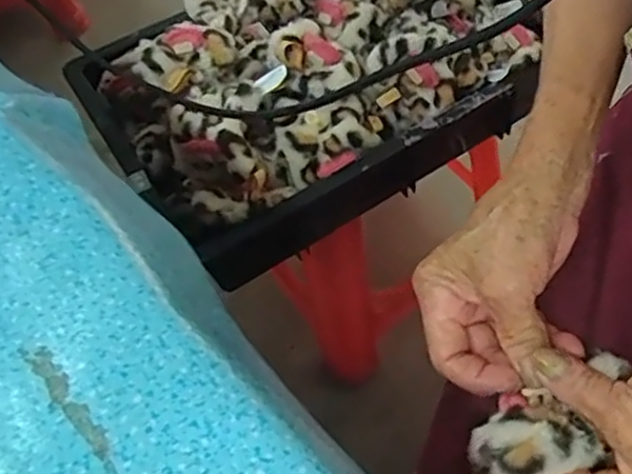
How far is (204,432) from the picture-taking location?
0.203m

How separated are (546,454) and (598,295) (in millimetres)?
110

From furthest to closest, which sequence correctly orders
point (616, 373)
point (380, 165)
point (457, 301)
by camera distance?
point (380, 165), point (457, 301), point (616, 373)

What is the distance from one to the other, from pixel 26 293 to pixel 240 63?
0.417m

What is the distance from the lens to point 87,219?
0.263 meters

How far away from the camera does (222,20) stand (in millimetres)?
646

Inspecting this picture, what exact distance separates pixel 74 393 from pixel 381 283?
0.688 meters

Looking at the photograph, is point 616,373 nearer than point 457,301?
Yes

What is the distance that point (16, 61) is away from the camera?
156.1 cm

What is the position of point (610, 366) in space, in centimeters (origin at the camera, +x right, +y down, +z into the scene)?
(14.6, 6.4, 30.0)

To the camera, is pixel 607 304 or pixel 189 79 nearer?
pixel 607 304

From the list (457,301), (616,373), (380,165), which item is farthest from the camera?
(380,165)

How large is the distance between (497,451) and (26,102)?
0.266 m

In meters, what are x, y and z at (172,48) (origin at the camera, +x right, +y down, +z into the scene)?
(-0.127, -0.175, 0.628)

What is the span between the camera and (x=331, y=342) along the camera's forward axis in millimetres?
900

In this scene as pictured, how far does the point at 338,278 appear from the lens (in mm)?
882

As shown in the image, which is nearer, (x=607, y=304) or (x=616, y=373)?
(x=616, y=373)

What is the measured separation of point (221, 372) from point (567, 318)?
20.9cm

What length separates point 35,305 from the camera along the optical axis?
0.796 ft

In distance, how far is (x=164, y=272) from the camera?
253 mm

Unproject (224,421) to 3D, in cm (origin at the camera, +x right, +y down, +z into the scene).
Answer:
(-2.6, 5.6, 20.5)

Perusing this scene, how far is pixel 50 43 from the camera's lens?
5.292 ft

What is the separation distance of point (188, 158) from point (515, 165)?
0.336 metres
